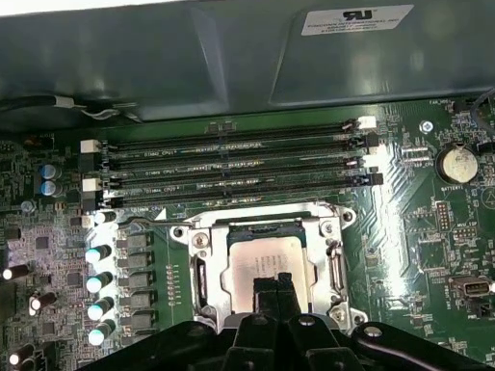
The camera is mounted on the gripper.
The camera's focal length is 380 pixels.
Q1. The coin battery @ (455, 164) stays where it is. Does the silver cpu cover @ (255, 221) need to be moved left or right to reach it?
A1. right

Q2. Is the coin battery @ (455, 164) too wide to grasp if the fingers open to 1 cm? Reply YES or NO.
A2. YES

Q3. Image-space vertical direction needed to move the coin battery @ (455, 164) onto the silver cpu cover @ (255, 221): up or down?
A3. down

